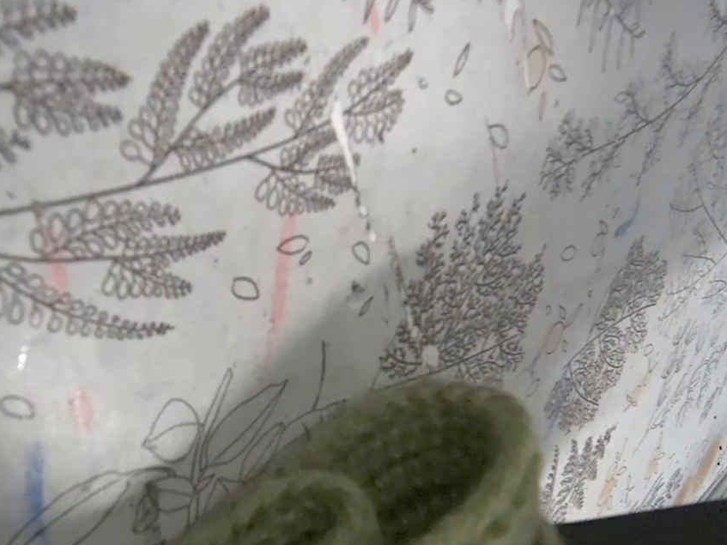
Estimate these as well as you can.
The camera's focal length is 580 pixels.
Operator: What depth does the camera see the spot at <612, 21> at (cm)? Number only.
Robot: 14.6
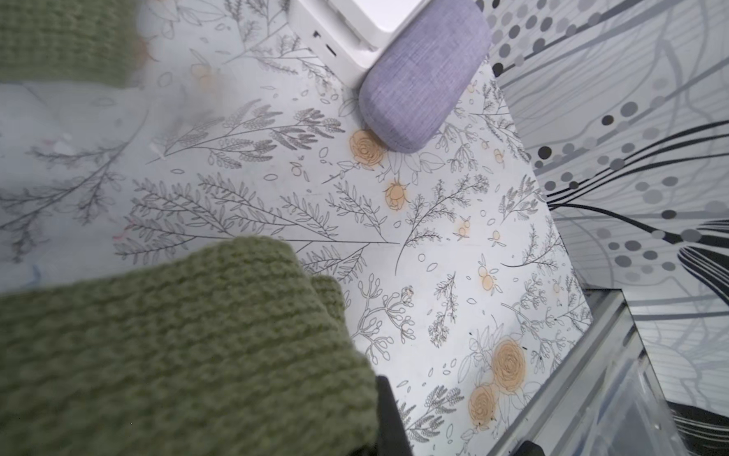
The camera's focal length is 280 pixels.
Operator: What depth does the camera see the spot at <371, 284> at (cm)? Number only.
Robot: 18.8
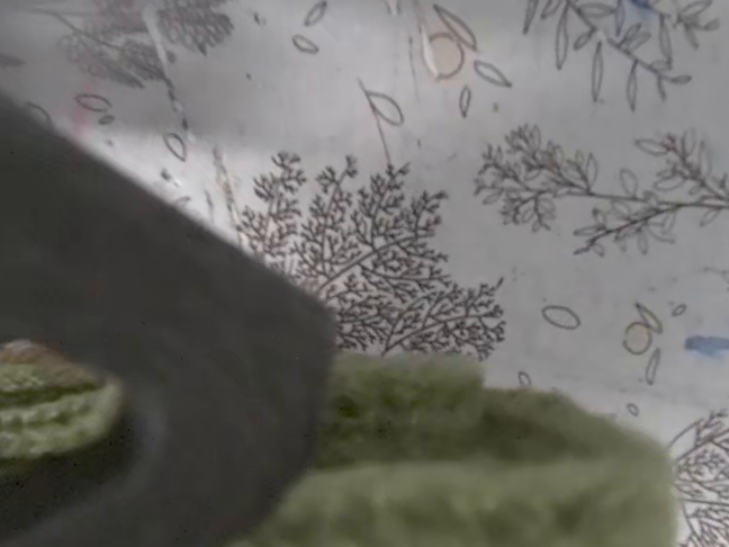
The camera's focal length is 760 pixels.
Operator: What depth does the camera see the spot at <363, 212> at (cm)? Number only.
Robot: 15.0
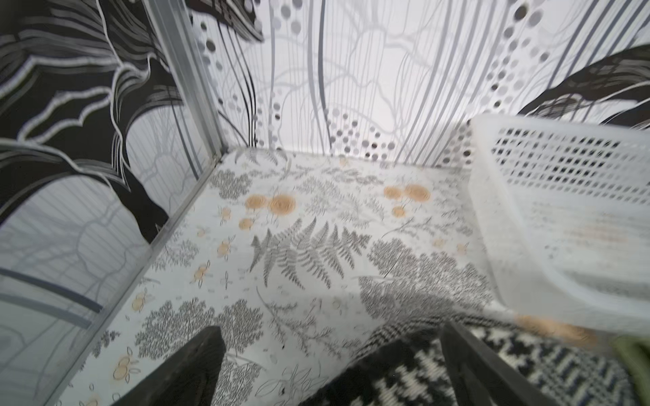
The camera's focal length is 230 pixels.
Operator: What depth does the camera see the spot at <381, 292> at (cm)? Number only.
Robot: 26.2
